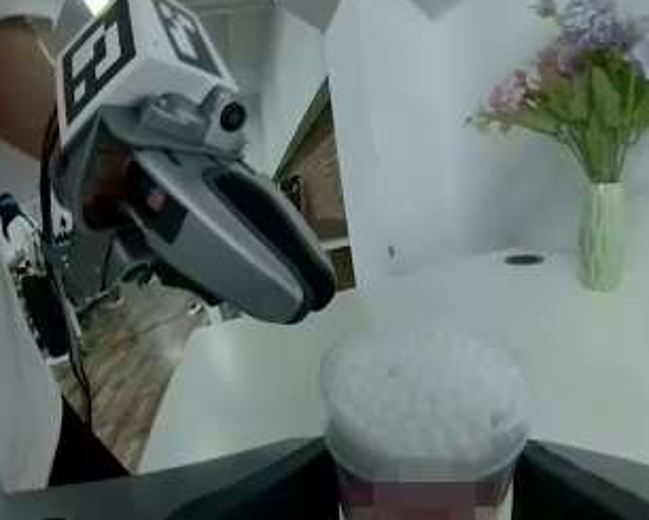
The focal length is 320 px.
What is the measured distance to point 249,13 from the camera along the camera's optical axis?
10.253 ft

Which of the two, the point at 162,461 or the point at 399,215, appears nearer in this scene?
the point at 162,461

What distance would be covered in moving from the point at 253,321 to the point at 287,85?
238.3cm

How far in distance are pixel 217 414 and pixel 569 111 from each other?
1.441 ft

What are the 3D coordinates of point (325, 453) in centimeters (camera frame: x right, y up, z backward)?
(-0.2, -5.3, -8.1)

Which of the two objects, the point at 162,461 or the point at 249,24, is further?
the point at 249,24

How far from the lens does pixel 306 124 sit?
2241mm

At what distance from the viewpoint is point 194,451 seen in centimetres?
20.9

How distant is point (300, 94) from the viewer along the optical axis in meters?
1.984

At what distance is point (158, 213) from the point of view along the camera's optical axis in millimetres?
140

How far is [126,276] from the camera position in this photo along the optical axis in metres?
0.190

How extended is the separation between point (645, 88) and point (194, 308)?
4.041 metres

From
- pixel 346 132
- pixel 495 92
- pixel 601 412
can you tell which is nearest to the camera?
pixel 601 412

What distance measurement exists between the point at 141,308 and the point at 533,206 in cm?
432.9

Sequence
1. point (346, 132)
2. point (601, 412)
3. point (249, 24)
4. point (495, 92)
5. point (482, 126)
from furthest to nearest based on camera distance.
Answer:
point (249, 24), point (346, 132), point (482, 126), point (495, 92), point (601, 412)

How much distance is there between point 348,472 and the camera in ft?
0.242

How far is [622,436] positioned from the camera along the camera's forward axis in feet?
0.359

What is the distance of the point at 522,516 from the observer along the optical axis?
60 millimetres

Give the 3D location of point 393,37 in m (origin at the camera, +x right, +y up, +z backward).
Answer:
(0.138, 0.554, -0.711)

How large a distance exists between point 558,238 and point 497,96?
1.009 feet

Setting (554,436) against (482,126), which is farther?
(482,126)

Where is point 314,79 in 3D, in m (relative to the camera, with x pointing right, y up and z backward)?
(-0.082, 0.892, -1.551)

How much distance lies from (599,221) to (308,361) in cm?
33.8
